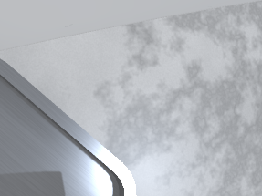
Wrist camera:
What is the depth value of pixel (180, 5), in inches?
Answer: ~8.0 in.
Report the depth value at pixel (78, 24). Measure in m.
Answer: ~0.183 m.
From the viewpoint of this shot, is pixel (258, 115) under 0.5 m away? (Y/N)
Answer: Y.
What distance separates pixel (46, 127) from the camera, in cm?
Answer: ~17.1 cm.
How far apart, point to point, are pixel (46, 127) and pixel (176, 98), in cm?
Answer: ~6.9 cm.
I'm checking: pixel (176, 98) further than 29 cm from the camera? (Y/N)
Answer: N.
